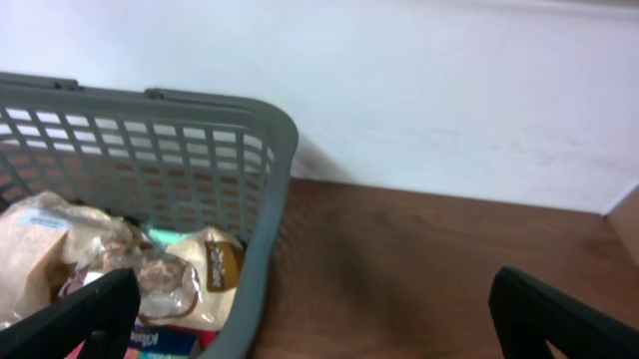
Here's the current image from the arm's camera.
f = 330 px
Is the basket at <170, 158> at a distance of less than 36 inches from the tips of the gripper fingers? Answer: yes
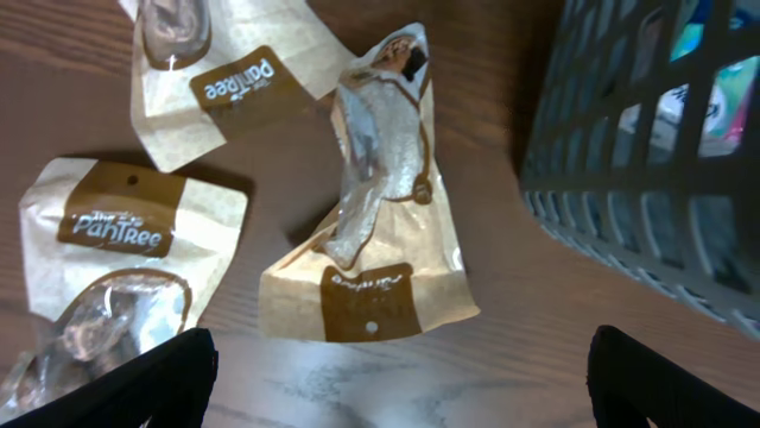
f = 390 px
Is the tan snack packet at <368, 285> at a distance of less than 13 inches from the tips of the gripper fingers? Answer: yes
